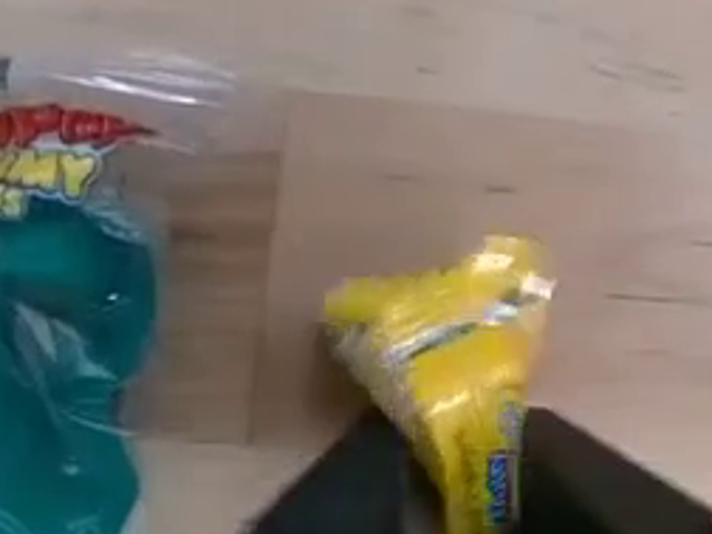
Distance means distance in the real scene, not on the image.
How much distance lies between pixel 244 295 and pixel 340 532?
4.1 centimetres

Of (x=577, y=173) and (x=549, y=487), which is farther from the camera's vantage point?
(x=577, y=173)

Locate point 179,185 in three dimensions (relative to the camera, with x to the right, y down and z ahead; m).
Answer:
(-0.019, -0.009, 0.102)

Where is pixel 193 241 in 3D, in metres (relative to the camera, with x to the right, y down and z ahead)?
(-0.018, -0.003, 0.104)

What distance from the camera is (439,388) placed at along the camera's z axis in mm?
92

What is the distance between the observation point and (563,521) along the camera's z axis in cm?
8.4

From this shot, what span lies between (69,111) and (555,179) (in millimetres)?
55

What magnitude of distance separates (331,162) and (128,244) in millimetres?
24

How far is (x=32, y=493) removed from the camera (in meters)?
0.099

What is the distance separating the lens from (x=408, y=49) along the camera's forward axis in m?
0.100

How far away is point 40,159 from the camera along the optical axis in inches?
3.63

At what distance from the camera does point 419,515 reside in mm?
96

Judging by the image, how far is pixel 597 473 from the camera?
0.084 metres

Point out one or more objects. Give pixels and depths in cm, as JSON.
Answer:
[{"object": "wrapper", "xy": [476, 509], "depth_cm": 9.4}, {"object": "small yellow-wrapped candy", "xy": [456, 416], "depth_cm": 9.2}, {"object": "teal gummy", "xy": [26, 380], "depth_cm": 9.4}]

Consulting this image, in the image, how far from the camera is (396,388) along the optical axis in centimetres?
9.3

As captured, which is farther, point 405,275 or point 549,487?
point 405,275

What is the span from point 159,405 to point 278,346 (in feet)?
0.052
